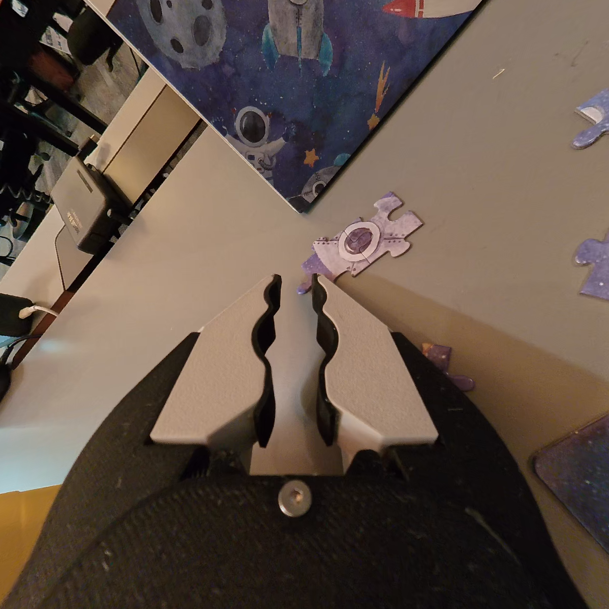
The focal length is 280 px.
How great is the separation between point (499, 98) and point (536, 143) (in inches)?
1.23

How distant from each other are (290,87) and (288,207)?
0.203ft

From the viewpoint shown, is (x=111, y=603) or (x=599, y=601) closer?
(x=111, y=603)

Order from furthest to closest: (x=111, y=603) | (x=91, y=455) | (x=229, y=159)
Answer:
(x=229, y=159) > (x=91, y=455) > (x=111, y=603)

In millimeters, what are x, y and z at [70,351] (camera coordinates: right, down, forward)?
(-227, 46, 263)

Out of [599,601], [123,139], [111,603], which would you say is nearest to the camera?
[111,603]

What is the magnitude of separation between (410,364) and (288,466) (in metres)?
0.09

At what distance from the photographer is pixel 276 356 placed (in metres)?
0.16

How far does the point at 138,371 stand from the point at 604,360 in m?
0.26

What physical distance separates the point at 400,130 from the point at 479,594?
7.18 inches

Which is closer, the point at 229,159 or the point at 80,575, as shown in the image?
the point at 80,575

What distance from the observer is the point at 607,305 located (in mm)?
100

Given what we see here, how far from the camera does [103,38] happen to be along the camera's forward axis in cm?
132.3

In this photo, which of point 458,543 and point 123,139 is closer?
point 458,543

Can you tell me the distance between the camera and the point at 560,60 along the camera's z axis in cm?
12.7

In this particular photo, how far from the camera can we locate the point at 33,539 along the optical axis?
0.14 meters

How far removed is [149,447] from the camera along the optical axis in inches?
2.39

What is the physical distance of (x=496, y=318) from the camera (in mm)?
114

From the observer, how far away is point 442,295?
12.6cm

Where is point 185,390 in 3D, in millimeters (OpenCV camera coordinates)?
(-32, 24, 74)

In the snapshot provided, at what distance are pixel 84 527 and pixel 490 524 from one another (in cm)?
7.3

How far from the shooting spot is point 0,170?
1.32 meters

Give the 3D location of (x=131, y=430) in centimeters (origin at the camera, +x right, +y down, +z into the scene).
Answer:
(-4.1, 3.0, 6.4)
